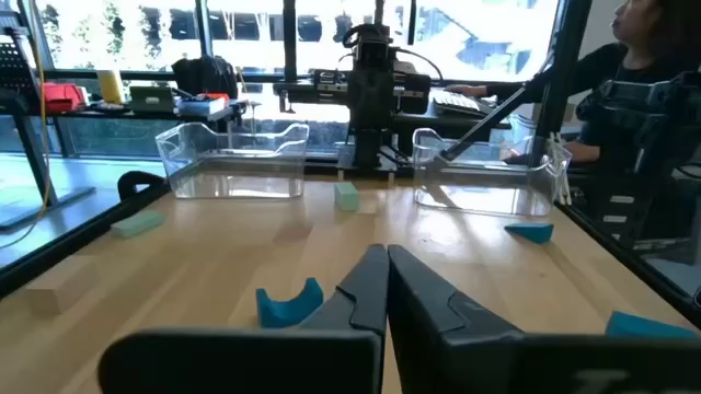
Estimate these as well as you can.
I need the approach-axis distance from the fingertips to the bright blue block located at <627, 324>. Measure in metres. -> Approx. 0.16 metres.
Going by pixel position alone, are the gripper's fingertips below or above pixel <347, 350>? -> In the image, the gripper's fingertips are above pixel <347, 350>.
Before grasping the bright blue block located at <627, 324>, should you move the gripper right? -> Yep
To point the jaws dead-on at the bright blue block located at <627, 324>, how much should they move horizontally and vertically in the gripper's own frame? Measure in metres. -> The gripper should go 0.24 metres to the right and 0.16 metres down.
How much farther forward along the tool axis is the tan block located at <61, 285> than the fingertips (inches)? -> Estimated 8 inches.
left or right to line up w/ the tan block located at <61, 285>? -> That's left.
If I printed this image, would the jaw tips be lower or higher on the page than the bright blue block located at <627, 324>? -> In the image, the jaw tips appear higher than the bright blue block located at <627, 324>.
